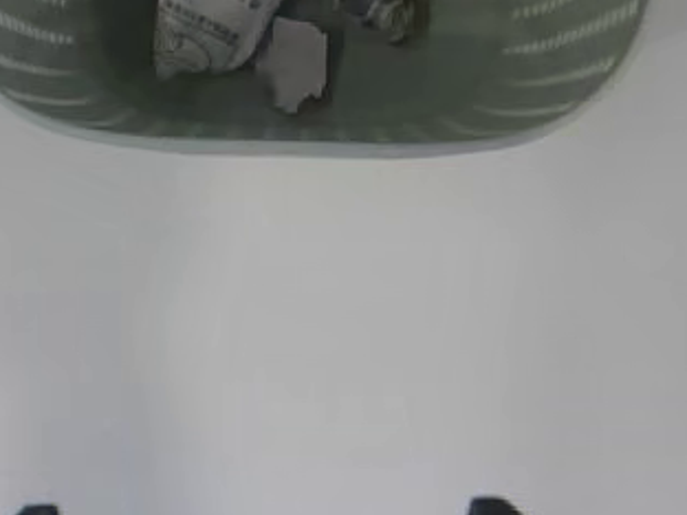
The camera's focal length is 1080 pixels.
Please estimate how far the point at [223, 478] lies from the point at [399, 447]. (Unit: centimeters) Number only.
5.2
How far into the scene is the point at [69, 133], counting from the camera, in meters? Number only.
0.217
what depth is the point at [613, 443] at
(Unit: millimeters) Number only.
318
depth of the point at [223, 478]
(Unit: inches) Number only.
12.3
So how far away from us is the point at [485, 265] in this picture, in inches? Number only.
12.4
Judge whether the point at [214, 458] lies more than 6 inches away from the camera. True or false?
True
